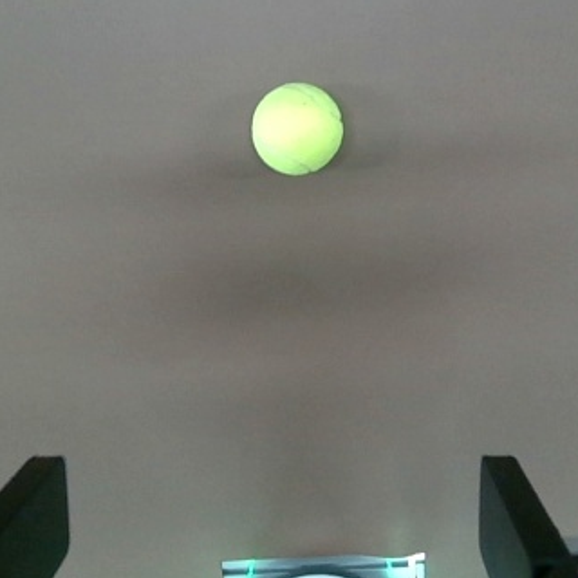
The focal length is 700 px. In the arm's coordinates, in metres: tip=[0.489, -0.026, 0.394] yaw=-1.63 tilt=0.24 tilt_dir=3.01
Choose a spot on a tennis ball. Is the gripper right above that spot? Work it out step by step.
Tennis ball: at (297, 127)
Going straight down, the gripper lands at: (313, 136)
Gap right in the image ≈ -0.011 m
Gap up in the image ≈ 0.006 m
Image right, in the arm's axes = (cos(yaw), sin(yaw)) = (cos(-1.63), sin(-1.63)) = (-0.059, -0.998)
Image up, in the arm's axes = (-sin(yaw), cos(yaw)) = (0.998, -0.059)
Move = gap right · image right + gap up · image up = -0.011 · (-0.059, -0.998) + 0.006 · (0.998, -0.059) = (0.007, 0.011) m
Goal = tip + move = (0.489, -0.026) + (0.007, 0.011) = (0.496, -0.015) m
Distance to move = √(0.007² + 0.011²) = 0.013 m
Lined up (within 0.02 m)? 0.013 < 0.02, so yes
